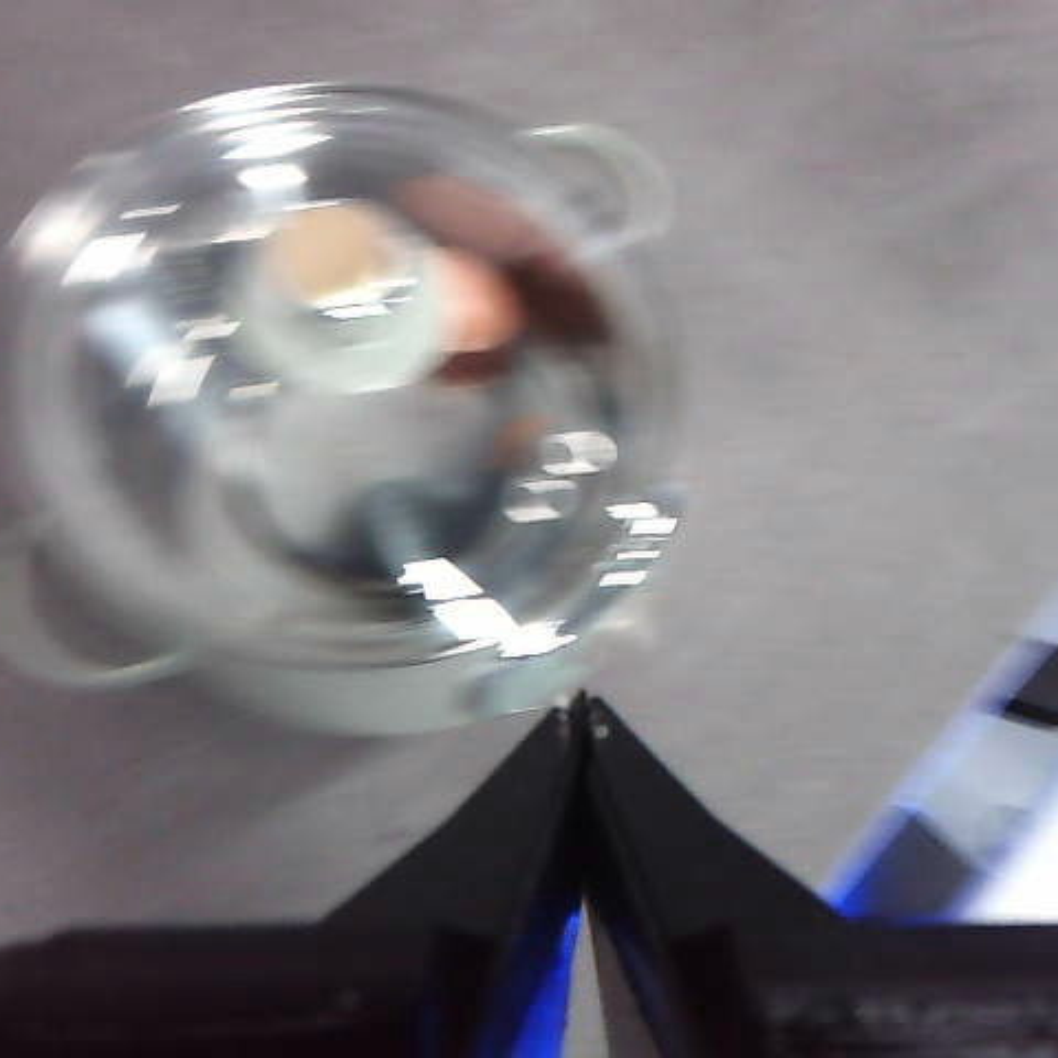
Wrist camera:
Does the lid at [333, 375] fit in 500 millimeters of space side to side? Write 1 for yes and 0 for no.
1
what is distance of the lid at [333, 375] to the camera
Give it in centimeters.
32.9
